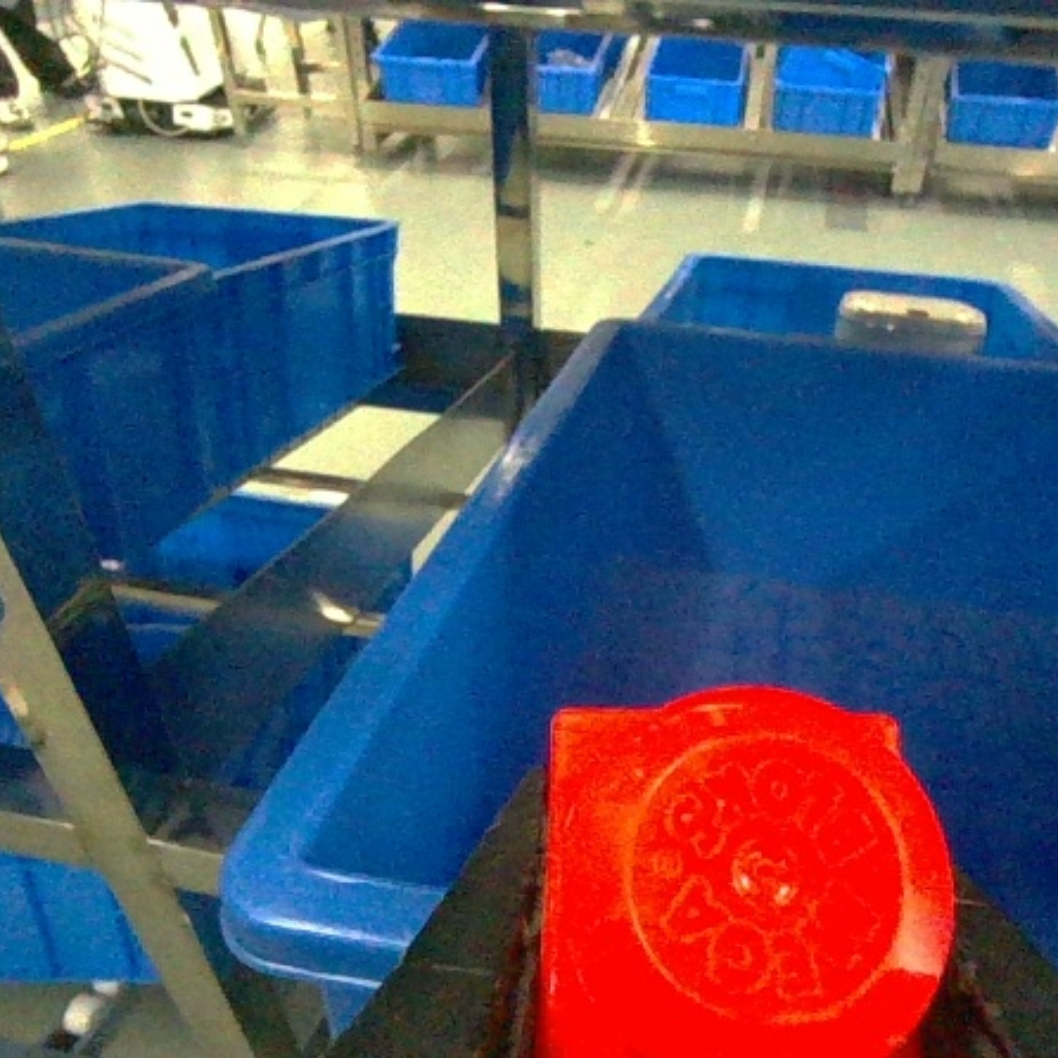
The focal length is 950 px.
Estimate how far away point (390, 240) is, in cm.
102.1
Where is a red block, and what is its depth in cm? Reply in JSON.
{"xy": [738, 890], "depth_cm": 7.1}
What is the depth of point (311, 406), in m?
0.910
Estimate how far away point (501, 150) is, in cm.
91.6
